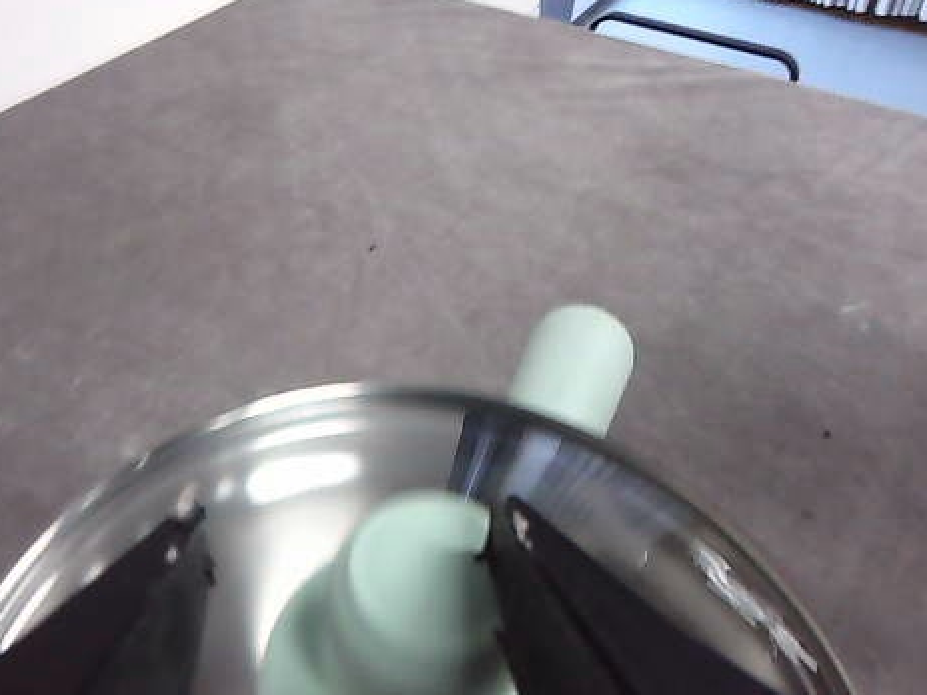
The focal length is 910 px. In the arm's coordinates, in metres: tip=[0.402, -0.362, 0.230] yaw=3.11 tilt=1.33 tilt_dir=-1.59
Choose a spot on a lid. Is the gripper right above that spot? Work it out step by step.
Lid: at (286, 472)
Going straight down, the gripper lands at: (362, 590)
Error right in the picture ≈ -0.018 m
Error up in the picture ≈ 0.071 m
Picture right, in the arm's axes = (cos(yaw), sin(yaw)) = (cos(3.11), sin(3.11)) = (-1.000, 0.032)
Picture up, in the arm's axes = (-sin(yaw), cos(yaw)) = (-0.032, -1.000)
Move = error right × picture right + error up × picture up = -0.018 × (-1.000, 0.032) + 0.071 × (-0.032, -1.000) = (0.016, -0.072) m
Target = tip + move = (0.402, -0.362) + (0.016, -0.072) = (0.418, -0.434) m
Distance to move = √(0.016² + (-0.072)²) = 0.074 m
Lined up (within 0.02 m)? 0.074 ≥ 0.02, so no
